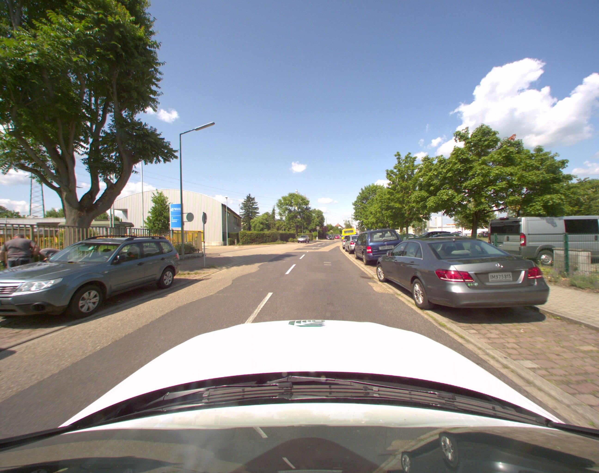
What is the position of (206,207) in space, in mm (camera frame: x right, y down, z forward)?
(-16386, -4686, 37926)

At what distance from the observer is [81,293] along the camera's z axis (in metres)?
4.60

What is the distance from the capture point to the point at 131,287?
5.94 m

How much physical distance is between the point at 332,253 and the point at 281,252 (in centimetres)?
501

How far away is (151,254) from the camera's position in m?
6.93

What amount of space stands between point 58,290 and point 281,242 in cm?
3736

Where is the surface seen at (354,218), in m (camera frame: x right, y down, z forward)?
(11.92, -3.98, 52.97)

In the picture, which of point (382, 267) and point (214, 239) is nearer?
point (382, 267)

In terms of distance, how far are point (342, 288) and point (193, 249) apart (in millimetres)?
17426

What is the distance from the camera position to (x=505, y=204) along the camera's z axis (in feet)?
34.6

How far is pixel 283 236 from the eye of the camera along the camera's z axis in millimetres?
47422

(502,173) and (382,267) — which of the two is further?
(502,173)

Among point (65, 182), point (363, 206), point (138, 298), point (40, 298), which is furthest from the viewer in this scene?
point (363, 206)

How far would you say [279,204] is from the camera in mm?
56045

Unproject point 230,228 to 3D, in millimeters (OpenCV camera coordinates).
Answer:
(-15445, -1488, 47185)

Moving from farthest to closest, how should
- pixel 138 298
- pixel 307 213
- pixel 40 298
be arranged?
pixel 307 213 → pixel 138 298 → pixel 40 298

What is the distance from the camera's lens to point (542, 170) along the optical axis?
974 cm

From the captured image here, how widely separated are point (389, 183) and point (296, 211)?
34620 millimetres

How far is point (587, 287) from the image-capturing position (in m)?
5.27

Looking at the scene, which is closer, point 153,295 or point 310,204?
point 153,295

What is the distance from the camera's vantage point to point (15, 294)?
4.00 metres

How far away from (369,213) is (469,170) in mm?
24555

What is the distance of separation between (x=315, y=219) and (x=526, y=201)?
2531 inches
